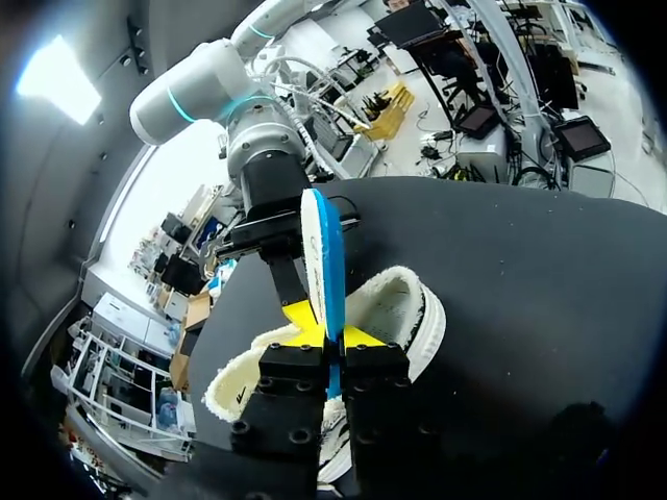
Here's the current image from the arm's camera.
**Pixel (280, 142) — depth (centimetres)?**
21.1 centimetres

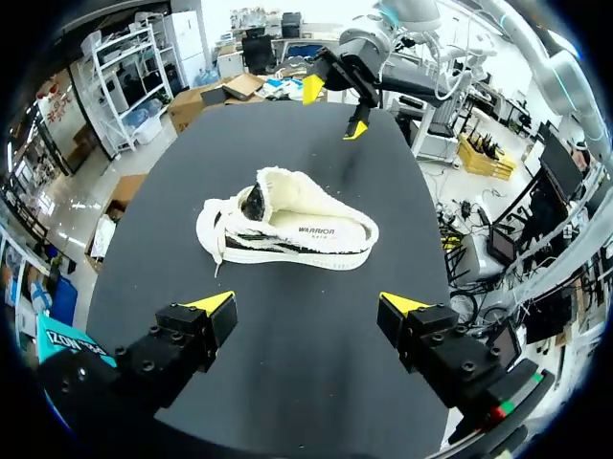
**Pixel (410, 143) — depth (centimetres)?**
153.0 centimetres

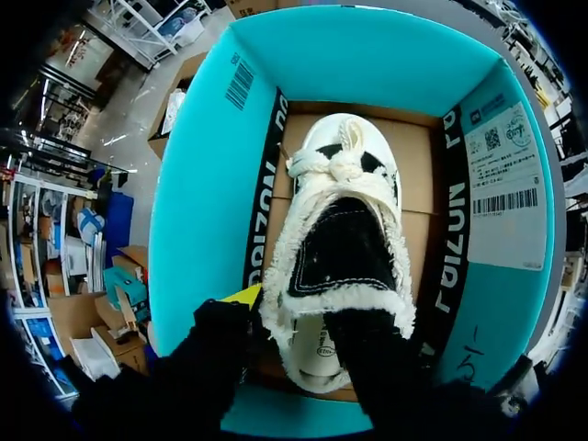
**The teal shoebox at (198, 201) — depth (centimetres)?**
9.9 centimetres

